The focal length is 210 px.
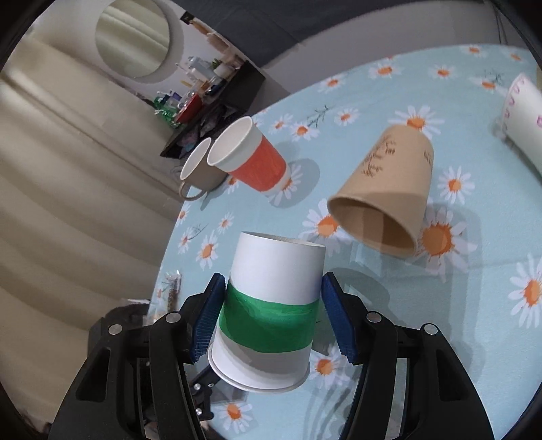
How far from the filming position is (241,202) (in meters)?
0.319

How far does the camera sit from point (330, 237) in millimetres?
190

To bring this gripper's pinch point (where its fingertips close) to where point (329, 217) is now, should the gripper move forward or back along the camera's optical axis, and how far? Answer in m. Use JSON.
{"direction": "forward", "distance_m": 0.072}

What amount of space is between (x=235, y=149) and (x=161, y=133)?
3.835 ft

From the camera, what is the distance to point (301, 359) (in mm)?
107

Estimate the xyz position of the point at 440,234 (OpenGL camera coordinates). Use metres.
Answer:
(0.131, -0.007, -0.121)

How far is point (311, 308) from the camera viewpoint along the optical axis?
0.107m

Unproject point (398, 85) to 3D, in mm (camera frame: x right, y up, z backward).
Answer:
(181, 197, -203)

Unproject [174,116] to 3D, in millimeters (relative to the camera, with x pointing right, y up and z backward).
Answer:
(-563, 642, -1012)

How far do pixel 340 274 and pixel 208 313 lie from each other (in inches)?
4.67

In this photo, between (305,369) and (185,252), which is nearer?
(305,369)

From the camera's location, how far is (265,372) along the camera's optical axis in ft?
0.322

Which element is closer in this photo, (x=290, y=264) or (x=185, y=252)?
(x=290, y=264)

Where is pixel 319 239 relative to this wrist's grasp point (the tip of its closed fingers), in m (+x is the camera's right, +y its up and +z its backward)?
(0.046, 0.023, -0.070)

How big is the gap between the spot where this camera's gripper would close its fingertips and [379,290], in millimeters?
84

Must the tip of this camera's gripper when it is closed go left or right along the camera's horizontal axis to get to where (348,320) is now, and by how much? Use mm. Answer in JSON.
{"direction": "right", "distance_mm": 31}

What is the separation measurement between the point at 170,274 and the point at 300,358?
0.332 meters

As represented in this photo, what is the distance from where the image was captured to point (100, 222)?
0.837 m

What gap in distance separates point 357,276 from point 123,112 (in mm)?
1376

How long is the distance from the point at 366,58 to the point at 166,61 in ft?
3.215

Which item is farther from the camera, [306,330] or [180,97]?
[180,97]

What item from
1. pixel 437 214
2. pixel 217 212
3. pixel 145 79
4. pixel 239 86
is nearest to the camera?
pixel 437 214

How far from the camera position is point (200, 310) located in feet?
0.274

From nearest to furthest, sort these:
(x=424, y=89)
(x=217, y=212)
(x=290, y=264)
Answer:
(x=290, y=264)
(x=424, y=89)
(x=217, y=212)

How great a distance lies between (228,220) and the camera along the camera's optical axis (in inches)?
12.62

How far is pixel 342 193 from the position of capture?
0.398 feet

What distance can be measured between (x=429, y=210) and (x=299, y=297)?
0.129 meters
